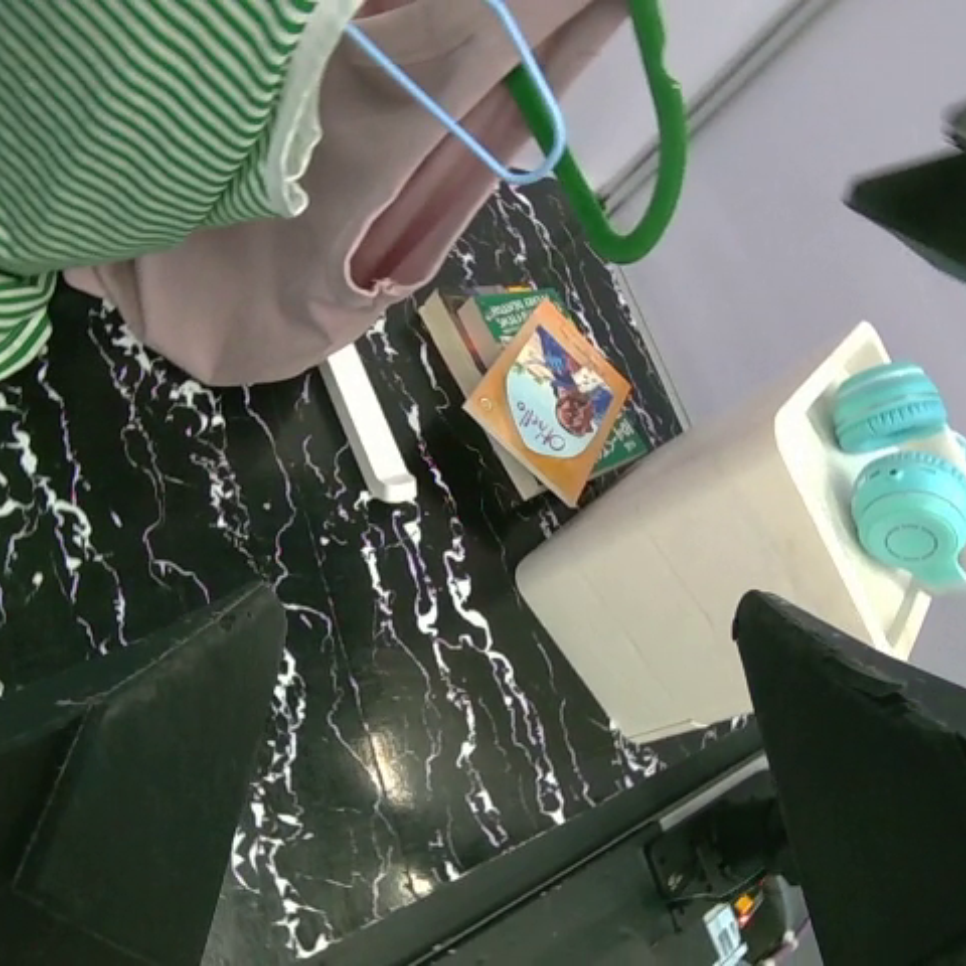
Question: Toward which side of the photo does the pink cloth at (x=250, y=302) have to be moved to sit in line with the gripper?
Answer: right

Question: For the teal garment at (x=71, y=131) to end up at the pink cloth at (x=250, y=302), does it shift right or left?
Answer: right

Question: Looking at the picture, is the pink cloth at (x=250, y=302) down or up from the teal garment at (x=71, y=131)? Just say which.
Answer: down

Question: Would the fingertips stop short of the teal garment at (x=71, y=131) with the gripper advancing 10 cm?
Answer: yes

